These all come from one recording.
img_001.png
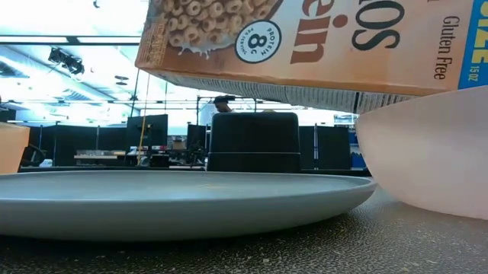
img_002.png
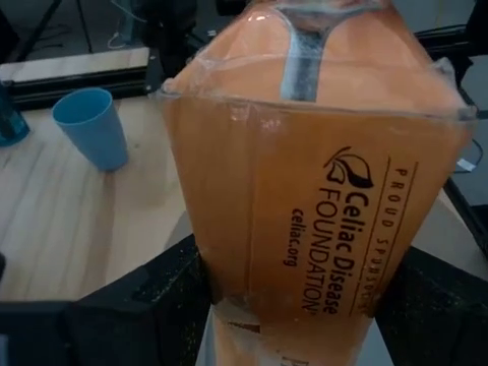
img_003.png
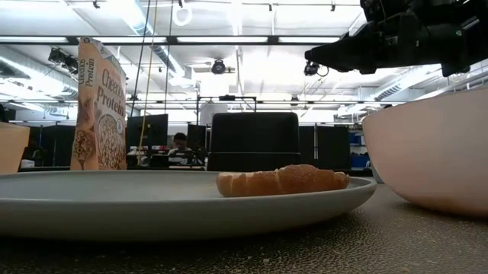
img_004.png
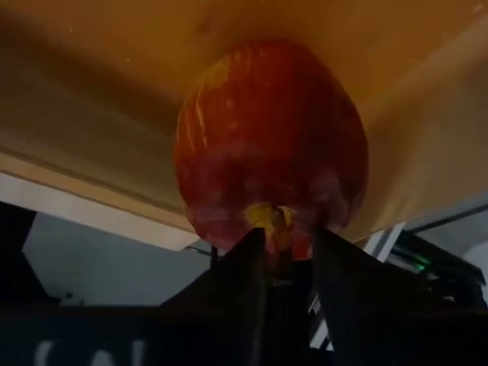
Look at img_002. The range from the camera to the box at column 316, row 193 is sixty-six millimetres.
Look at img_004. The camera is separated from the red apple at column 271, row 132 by one hundred thirteen millimetres.
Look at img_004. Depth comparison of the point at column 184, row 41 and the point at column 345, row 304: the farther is the point at column 184, row 41.
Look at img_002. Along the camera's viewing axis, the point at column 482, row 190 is one thousand four hundred eighty-one millimetres out.
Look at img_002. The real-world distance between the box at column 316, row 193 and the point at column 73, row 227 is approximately four hundred fifty-two millimetres.
